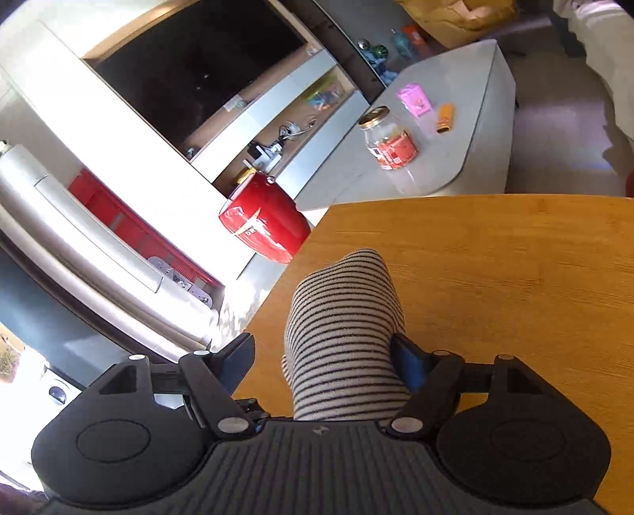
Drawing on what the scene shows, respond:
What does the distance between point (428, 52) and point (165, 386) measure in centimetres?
390.3

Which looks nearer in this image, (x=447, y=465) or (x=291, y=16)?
(x=447, y=465)

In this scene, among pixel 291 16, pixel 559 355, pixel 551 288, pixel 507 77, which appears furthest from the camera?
pixel 291 16

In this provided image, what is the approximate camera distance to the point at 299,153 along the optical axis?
84.84 inches

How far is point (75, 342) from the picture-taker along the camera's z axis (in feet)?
3.409

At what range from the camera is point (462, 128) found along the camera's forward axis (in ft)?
2.015

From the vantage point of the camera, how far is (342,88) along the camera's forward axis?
2449mm

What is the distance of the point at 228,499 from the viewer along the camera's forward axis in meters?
0.037

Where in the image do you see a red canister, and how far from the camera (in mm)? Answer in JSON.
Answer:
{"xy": [265, 226], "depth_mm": 1026}

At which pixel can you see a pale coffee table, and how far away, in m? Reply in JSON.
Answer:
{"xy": [455, 131], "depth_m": 0.626}

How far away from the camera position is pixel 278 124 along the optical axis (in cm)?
229.6

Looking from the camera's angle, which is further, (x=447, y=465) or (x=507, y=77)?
(x=507, y=77)

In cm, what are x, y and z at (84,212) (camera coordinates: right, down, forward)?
(-133.5, -32.8, 126.0)

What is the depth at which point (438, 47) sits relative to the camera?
257.4cm

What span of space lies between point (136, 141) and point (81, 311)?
108.5 cm

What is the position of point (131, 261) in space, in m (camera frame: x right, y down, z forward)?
(-1.067, -0.047, 1.429)

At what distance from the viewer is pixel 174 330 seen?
1.557 meters

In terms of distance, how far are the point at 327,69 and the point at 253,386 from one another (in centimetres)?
271.4

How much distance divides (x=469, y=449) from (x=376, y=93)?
319.7cm
